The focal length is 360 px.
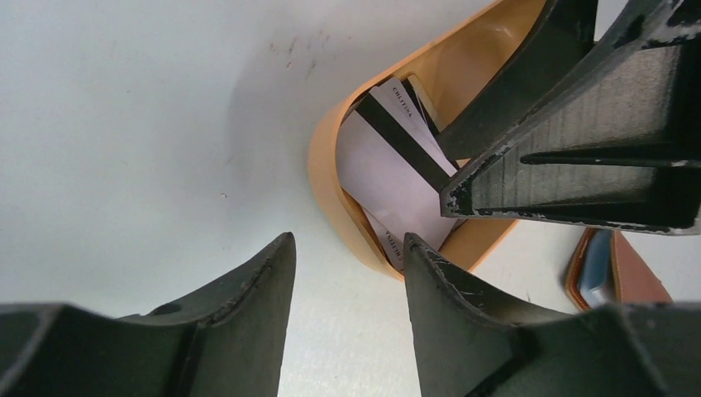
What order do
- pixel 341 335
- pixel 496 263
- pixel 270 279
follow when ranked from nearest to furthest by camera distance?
pixel 270 279 → pixel 341 335 → pixel 496 263

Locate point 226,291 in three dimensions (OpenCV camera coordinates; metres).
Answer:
(-0.031, 0.023, 0.087)

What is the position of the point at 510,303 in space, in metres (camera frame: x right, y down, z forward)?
(0.035, 0.023, 0.077)

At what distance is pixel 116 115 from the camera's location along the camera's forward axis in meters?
0.149

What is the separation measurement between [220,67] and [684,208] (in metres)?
0.189

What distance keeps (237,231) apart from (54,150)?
0.078 metres

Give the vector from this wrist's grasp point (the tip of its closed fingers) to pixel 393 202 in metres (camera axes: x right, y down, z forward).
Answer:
(0.023, -0.016, 0.037)

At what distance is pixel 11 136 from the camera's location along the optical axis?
0.442 ft

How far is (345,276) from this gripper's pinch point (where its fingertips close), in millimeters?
47

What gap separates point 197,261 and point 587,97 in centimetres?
16.4

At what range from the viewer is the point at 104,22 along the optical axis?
5.82 inches

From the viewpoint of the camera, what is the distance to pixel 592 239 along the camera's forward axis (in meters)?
0.269

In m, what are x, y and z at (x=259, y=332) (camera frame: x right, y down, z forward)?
(-0.023, 0.033, 0.089)

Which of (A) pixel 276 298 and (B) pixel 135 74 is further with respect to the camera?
(B) pixel 135 74

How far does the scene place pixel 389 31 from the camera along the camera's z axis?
205 millimetres

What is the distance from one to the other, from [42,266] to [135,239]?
0.033 m

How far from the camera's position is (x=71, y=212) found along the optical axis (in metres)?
0.142

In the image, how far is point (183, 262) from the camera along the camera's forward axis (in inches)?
6.23

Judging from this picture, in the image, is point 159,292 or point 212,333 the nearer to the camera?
point 212,333

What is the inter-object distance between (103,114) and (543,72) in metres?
0.204

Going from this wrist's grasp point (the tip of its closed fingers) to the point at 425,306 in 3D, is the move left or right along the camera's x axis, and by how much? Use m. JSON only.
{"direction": "right", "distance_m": 0.023}

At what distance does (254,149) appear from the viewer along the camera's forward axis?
172 millimetres

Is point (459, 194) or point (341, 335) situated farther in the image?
point (341, 335)

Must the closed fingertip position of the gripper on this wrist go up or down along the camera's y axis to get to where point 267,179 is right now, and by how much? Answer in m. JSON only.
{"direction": "up", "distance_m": 0.028}

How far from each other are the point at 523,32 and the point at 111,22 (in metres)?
0.233

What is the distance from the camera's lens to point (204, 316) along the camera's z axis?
0.220ft

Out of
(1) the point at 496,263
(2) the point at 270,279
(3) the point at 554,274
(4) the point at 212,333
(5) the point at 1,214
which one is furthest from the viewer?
(3) the point at 554,274
